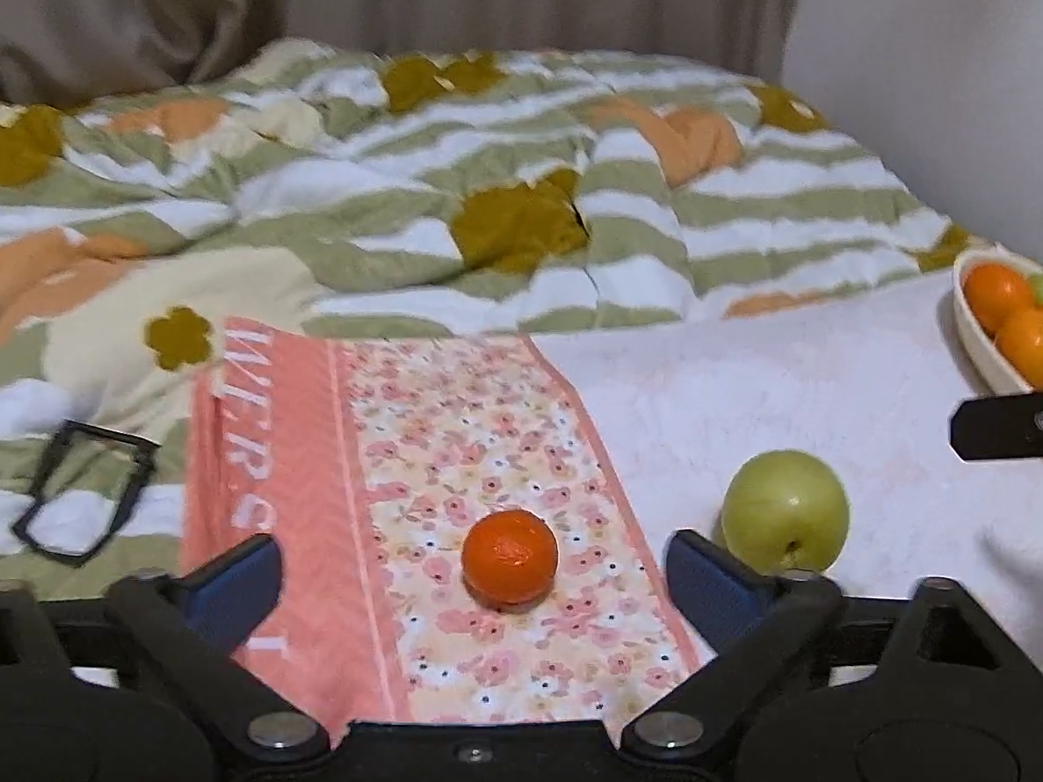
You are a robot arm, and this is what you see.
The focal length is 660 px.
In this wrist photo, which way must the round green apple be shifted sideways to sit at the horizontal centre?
left
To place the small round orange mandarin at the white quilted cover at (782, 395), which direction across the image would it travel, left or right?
right
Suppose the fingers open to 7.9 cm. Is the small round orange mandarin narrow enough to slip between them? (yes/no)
yes
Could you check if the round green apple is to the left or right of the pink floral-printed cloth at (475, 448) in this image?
right
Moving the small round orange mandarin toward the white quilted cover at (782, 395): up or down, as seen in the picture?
up
